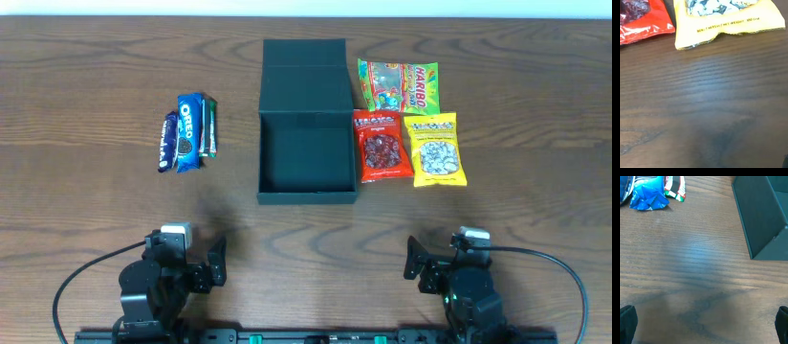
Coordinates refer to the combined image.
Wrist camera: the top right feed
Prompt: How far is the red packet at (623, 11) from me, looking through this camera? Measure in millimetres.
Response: 238 mm

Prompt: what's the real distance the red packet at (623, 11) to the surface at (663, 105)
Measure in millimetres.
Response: 123 mm

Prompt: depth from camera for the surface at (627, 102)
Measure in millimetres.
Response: 209 mm

